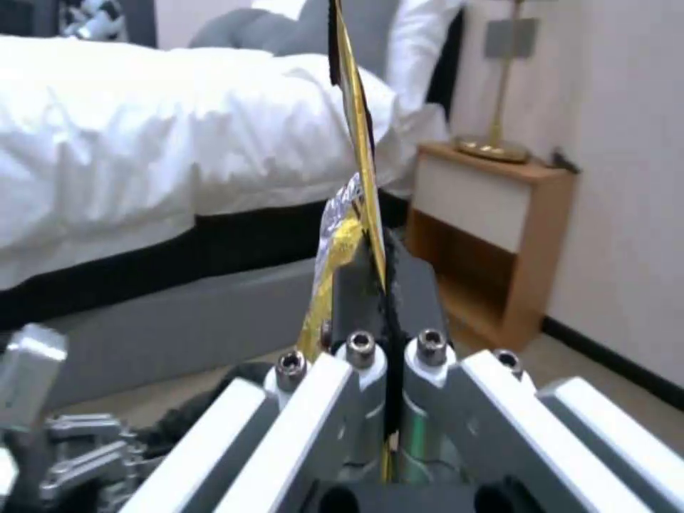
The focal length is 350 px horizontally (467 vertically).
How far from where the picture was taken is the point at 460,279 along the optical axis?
1.333 m

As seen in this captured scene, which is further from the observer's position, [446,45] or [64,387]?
[446,45]

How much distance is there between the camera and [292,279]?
3.188ft

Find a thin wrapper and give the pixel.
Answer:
(356,142)

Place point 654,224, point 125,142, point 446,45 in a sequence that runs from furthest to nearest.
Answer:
point 446,45 > point 654,224 > point 125,142

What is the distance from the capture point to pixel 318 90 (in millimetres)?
912

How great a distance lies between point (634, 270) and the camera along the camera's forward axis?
3.342 ft

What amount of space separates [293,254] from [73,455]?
76.9cm

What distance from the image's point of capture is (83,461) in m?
0.226

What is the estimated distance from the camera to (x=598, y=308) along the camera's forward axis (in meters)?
1.097

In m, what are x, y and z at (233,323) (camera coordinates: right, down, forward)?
(-0.286, 0.134, 0.911)

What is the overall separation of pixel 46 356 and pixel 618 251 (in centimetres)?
131.6

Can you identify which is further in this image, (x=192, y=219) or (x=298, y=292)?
(x=298, y=292)

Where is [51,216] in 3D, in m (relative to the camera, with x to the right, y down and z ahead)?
(-0.491, -0.049, 0.585)

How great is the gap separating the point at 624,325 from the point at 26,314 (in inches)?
59.74

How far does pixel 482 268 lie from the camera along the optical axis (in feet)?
4.458

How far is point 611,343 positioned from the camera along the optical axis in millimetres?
1078

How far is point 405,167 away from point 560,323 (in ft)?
2.197
